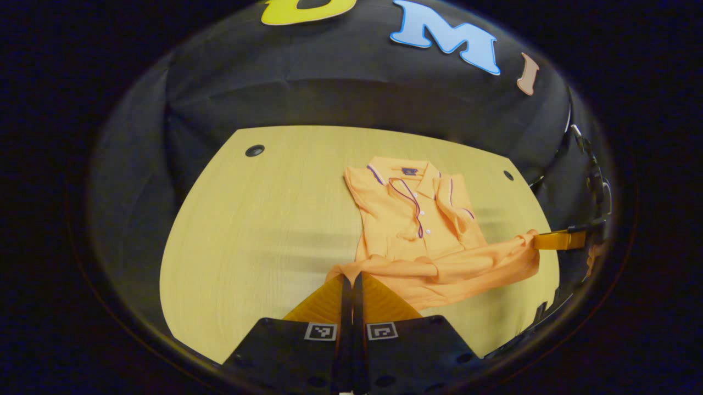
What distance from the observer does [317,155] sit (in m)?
0.437

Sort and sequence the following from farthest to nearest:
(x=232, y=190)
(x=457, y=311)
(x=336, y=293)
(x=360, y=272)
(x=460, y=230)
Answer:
(x=232, y=190) → (x=460, y=230) → (x=457, y=311) → (x=360, y=272) → (x=336, y=293)

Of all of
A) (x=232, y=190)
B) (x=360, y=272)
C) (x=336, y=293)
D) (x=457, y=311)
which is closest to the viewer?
(x=336, y=293)

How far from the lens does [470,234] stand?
29.7 centimetres

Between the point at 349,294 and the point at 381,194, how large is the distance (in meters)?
0.263

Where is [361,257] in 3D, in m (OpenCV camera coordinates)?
(0.016, 0.101, 0.266)

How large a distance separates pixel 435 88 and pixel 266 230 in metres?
0.638

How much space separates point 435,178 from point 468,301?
316 millimetres

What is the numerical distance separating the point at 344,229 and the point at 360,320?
228 millimetres

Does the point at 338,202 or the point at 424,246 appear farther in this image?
the point at 338,202

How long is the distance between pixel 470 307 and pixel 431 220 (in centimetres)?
21.4

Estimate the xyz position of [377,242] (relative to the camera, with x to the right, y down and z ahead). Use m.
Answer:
(0.041, 0.077, 0.280)

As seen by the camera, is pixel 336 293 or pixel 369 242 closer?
pixel 336 293

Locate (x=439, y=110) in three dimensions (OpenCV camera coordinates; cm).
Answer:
(29.5, -34.8, 46.6)

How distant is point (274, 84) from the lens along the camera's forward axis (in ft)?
1.271

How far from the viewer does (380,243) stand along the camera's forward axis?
279 mm

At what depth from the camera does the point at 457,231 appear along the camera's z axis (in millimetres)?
295

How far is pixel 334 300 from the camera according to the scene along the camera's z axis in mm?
100

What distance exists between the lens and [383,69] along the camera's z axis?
367mm

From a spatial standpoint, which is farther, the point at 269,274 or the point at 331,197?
the point at 331,197

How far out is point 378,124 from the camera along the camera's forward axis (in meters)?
0.532

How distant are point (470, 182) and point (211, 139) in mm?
969

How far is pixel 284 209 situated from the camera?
0.322 meters
